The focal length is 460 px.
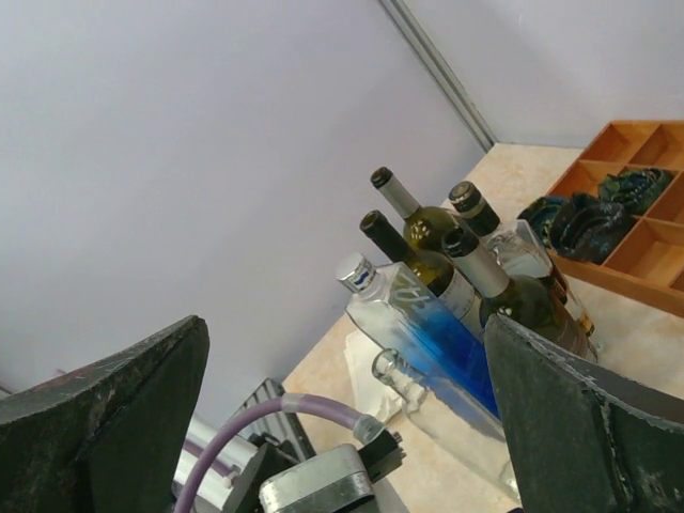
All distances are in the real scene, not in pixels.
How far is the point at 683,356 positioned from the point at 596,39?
44.1cm

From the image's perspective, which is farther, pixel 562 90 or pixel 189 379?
pixel 562 90

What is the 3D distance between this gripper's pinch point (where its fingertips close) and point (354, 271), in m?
0.273

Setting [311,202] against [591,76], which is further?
[311,202]

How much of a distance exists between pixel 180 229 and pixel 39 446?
85.1 cm

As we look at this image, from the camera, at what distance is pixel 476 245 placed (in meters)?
0.379

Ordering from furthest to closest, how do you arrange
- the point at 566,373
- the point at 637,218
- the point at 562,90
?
1. the point at 562,90
2. the point at 637,218
3. the point at 566,373

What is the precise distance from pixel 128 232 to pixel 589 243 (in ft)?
2.467

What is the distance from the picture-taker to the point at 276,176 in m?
0.913

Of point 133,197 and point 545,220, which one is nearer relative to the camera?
point 545,220

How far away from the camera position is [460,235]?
382 mm

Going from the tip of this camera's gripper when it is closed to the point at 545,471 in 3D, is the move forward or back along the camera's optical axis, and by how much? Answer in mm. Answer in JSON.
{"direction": "back", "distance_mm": 48}

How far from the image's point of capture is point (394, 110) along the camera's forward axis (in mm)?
963

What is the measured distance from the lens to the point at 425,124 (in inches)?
39.22

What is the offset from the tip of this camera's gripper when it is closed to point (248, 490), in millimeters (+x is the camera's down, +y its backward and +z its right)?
(106, -102, -53)

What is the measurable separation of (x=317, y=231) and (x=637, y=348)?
622 millimetres

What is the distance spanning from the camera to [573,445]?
0.289 ft

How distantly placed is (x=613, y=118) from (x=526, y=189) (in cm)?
18.1

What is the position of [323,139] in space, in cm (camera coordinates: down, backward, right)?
(-23.3, -92.6, -3.7)

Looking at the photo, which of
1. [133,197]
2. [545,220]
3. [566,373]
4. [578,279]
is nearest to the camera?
[566,373]

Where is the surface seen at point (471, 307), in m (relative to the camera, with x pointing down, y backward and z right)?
(0.059, -0.533, 0.151)

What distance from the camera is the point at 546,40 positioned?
0.701m

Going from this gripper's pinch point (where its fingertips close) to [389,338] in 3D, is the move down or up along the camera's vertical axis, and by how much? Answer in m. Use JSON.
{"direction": "down", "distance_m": 0.058}

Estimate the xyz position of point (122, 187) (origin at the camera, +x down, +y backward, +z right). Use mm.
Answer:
(-121, -823, -385)

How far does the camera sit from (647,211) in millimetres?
560

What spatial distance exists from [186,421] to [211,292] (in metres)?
0.826

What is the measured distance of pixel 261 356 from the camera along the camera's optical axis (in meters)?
1.001
